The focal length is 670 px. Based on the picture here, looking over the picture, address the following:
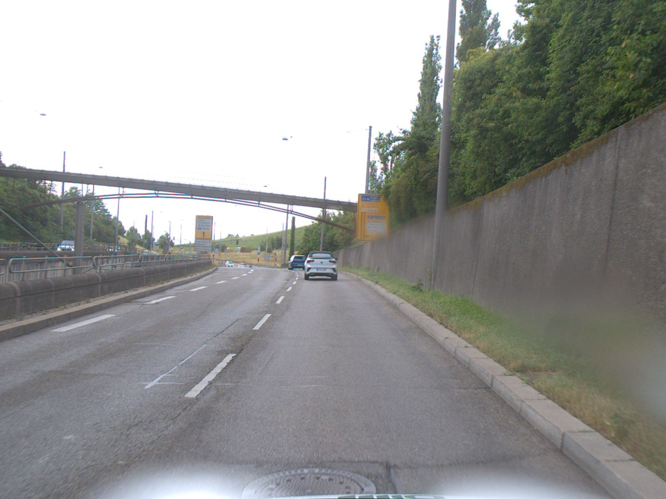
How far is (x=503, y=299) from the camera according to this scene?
519 inches

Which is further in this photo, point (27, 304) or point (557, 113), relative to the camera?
point (557, 113)

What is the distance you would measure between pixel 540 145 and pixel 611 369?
10215 mm

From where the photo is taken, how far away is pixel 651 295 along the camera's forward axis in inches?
284

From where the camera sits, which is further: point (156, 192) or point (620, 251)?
point (156, 192)

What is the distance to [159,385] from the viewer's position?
7.50 m

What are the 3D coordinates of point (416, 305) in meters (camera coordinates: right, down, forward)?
(2.10, 1.36, 16.85)

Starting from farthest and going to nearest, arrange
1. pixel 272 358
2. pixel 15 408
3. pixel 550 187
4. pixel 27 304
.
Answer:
pixel 27 304, pixel 550 187, pixel 272 358, pixel 15 408

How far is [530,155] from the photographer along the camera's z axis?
1717 centimetres

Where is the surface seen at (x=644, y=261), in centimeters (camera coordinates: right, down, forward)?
(349, 13, 742)

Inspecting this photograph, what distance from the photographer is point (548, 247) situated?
10.9 m

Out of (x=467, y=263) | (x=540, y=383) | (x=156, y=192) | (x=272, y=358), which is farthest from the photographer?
(x=156, y=192)

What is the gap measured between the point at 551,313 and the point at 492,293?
3.85 m

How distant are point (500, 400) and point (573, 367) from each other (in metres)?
1.13

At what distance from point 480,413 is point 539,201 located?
6.24 metres

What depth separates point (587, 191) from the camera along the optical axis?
9.51m

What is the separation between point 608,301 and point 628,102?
15.0 ft

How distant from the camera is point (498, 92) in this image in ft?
56.9

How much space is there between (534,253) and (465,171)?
13.7 metres

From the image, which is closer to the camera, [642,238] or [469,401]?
[469,401]

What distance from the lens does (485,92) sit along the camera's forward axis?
62.8 ft

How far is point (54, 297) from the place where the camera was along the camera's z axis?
14.3 metres

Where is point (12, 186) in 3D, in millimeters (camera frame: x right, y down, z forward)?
(-32699, -6188, 69736)
